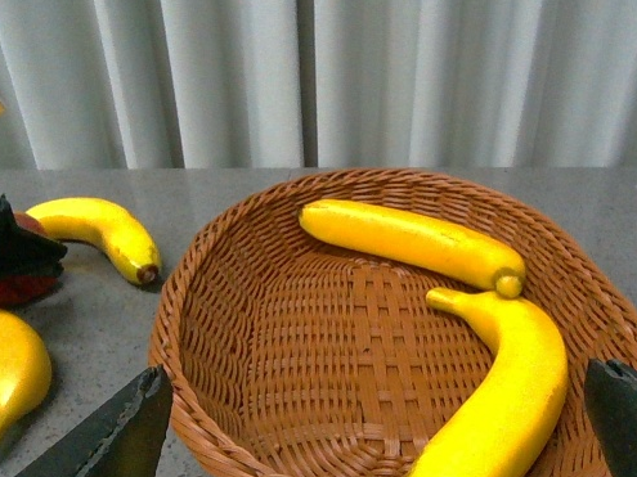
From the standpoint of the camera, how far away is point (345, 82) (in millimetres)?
622

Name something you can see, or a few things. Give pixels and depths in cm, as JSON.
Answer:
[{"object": "table bananas", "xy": [102, 228], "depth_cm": 44.3}]

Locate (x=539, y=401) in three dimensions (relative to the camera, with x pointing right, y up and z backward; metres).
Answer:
(0.105, -0.078, -0.238)

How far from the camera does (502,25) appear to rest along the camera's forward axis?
0.603 metres

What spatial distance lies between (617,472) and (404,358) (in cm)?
23.1

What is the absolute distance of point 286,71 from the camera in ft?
1.988

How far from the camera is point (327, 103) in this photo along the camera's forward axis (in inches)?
24.71

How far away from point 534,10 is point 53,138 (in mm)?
598

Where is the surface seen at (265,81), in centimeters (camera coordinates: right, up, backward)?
(-6.3, 18.8, -62.2)

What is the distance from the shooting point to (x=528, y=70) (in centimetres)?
60.8

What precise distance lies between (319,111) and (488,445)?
1.604 ft

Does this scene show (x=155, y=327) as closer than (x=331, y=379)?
Yes

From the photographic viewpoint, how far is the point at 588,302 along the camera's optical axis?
0.956 feet

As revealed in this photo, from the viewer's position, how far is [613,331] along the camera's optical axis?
26.4 centimetres

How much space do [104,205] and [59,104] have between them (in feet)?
0.836

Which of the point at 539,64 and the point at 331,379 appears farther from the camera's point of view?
the point at 539,64

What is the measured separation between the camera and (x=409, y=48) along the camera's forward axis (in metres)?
0.613

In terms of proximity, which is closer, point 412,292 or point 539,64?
point 412,292
